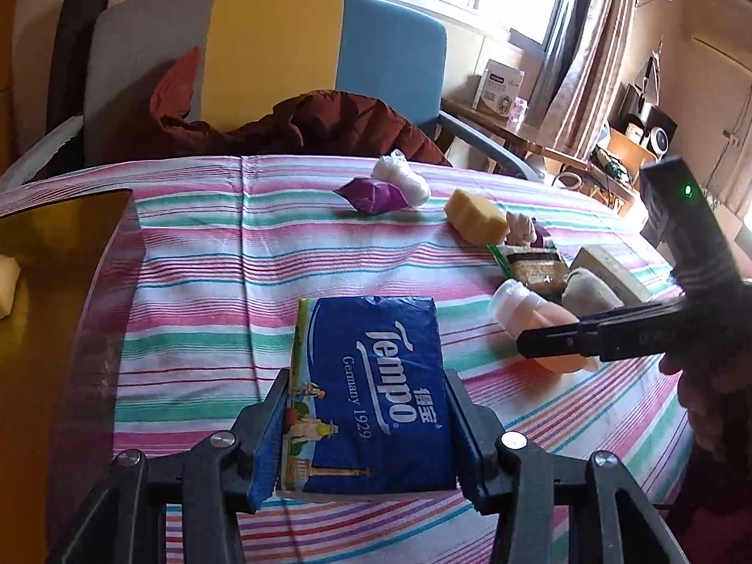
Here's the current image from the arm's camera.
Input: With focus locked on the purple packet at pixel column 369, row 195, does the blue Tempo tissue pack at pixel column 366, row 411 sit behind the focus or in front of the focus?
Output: in front of the focus
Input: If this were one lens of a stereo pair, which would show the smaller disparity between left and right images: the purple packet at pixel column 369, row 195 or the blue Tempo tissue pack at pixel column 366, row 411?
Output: the purple packet
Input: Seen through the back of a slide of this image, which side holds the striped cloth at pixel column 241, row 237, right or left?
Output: right
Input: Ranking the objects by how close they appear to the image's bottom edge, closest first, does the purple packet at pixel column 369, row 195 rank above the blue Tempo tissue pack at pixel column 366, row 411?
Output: no
